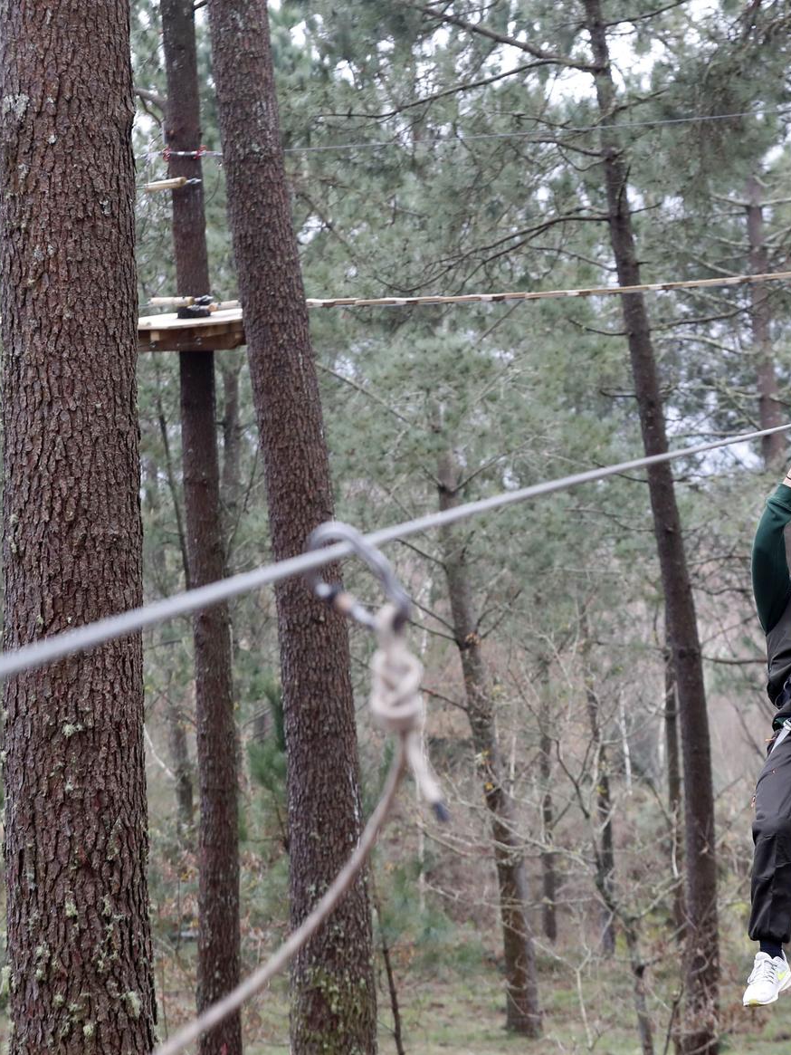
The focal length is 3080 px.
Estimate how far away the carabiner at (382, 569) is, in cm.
377.0
